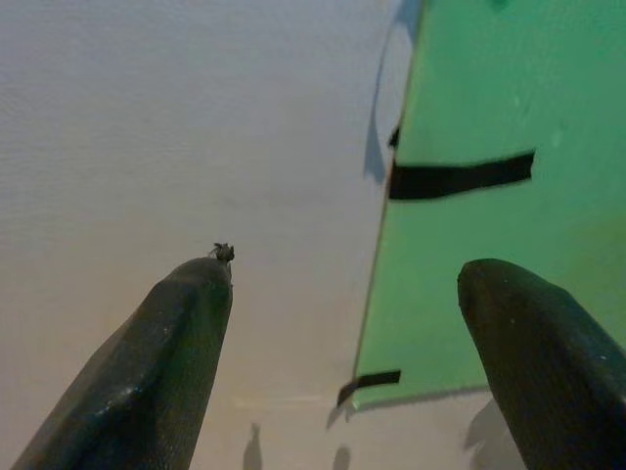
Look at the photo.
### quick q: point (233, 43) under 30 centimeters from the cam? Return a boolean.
true

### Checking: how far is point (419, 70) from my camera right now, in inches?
6.0

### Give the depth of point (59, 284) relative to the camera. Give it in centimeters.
19.0

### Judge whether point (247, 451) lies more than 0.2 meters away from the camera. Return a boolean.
true

